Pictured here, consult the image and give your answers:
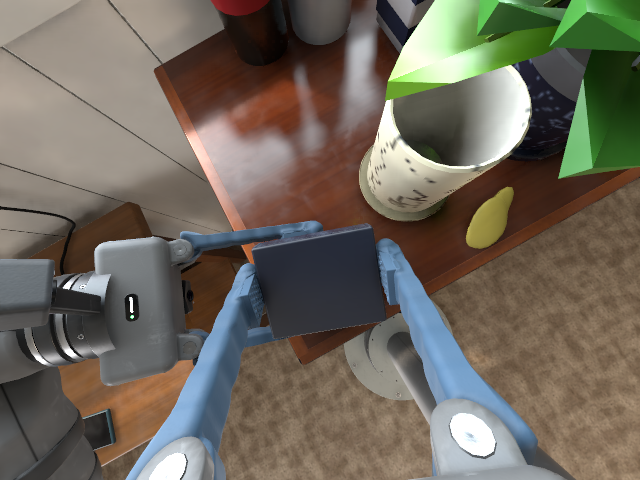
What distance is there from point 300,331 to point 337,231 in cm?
7.7

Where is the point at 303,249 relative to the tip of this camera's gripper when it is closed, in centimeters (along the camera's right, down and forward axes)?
(-1.1, -1.7, -1.7)

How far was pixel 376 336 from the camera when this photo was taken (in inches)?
42.39

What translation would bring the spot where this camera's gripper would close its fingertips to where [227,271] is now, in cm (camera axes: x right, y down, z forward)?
(-43.2, 12.4, 90.9)

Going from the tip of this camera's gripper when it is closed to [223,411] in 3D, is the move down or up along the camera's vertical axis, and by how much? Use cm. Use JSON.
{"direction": "down", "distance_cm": 4.4}

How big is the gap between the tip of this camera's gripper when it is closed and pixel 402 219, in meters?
0.122

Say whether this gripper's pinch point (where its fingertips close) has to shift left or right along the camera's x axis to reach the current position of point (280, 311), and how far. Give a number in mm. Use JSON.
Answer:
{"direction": "left", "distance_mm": 28}

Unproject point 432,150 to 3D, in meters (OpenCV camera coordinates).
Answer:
(0.119, -0.095, 0.246)

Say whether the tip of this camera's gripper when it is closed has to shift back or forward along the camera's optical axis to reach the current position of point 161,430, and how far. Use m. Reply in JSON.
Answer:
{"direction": "back", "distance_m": 0.102}

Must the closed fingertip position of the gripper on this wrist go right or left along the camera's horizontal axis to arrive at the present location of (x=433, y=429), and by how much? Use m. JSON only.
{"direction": "right", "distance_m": 0.029}

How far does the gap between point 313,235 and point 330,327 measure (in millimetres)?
68

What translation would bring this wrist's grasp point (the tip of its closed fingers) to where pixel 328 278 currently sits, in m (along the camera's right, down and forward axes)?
(0.006, 0.003, -0.014)

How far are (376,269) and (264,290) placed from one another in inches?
3.13

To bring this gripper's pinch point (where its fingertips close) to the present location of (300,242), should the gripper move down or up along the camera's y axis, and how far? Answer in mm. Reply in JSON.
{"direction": "up", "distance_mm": 22}

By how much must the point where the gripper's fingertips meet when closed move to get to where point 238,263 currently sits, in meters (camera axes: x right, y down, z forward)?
(-0.454, 0.108, 1.120)

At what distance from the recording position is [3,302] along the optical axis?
0.088 m

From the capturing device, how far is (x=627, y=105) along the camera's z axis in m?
0.079

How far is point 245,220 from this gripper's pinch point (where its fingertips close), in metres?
0.137

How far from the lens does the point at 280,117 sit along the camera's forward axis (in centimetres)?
28.4

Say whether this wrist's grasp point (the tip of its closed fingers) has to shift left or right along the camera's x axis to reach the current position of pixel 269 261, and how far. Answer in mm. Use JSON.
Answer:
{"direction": "left", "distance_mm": 34}
